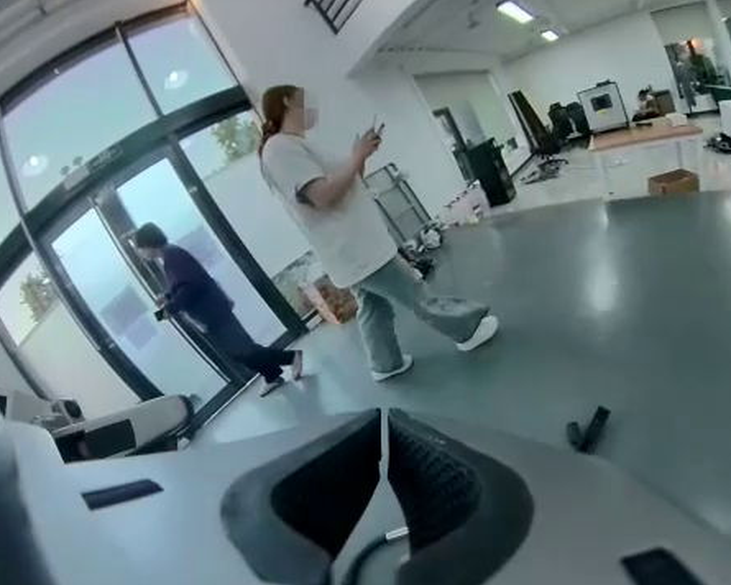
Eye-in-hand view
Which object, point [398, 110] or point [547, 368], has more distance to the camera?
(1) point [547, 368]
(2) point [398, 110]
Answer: 2
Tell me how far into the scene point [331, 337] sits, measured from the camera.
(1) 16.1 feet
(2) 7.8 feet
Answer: 2
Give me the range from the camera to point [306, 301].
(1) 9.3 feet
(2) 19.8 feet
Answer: 1
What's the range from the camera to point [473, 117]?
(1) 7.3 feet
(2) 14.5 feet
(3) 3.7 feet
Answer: 2
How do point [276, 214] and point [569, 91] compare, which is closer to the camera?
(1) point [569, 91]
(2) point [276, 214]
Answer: 2
